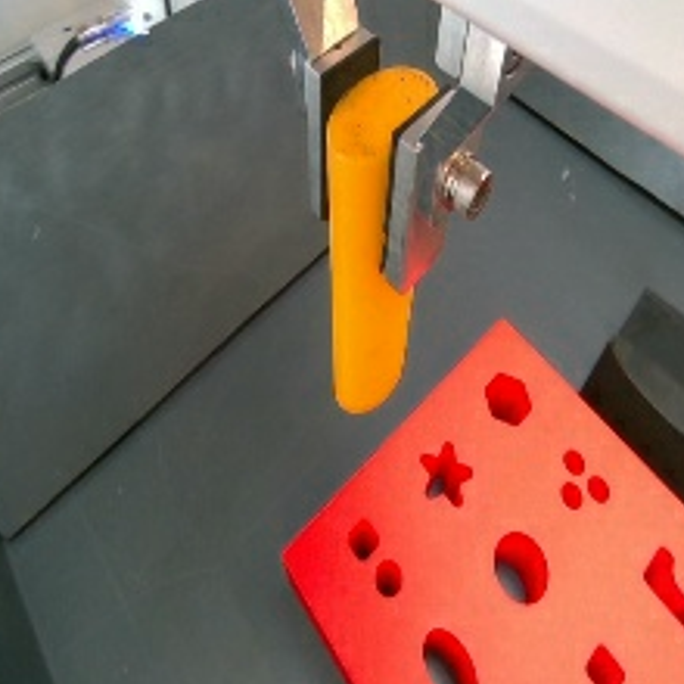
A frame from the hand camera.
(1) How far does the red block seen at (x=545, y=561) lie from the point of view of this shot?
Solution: 32.5 centimeters
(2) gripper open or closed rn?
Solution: It's closed on the orange-yellow peg, with a jaw on either side of it.
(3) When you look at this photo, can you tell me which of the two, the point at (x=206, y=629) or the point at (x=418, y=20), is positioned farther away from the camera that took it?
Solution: The point at (x=418, y=20)
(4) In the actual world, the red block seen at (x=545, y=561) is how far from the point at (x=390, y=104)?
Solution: 27.8 centimeters
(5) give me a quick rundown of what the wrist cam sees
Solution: A metal two-jaw gripper is holding an orange-yellow peg upright above a dark grey surface. Below and to the right is a red block with holes in various shapes, including a star and some ovals. There's a dark block at the right edge and some hardware with a bluish light at the top left.
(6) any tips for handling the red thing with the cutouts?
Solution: Keep it steady and hold it by its outer edges so the holes stay clear.
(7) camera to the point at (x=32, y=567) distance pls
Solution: 37.6 centimeters
